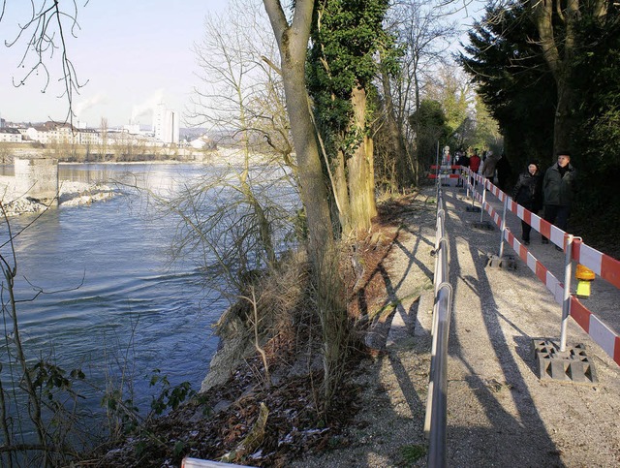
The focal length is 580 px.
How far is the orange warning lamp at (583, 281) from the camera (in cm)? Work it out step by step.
Edge pixels: (585, 266), (581, 298)
Actual size ~ 32.0 cm
Apparent size = sqrt((585 - 581)**2 + (298 - 266)**2) = 32 px
Distance from the camera = focal length * actual size / apparent size = 580 * 32.0 / 32 = 580.0 cm
